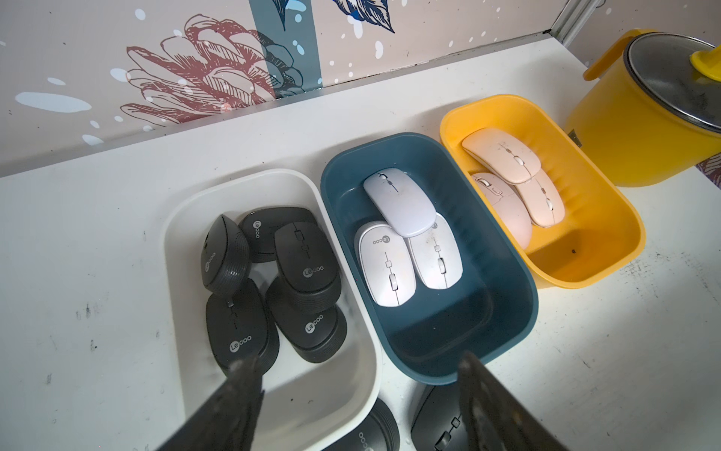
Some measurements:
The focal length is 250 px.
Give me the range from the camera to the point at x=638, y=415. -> 10.5in
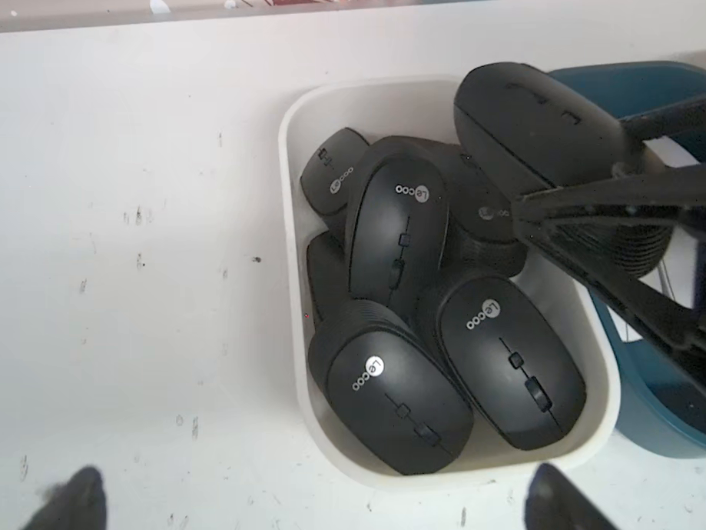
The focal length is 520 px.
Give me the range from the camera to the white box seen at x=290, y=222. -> 12.1in
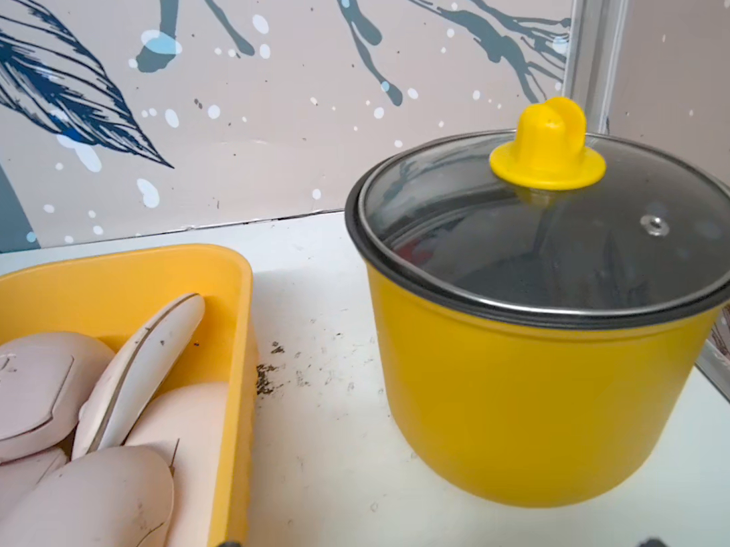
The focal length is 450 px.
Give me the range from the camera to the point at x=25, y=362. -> 9.9in
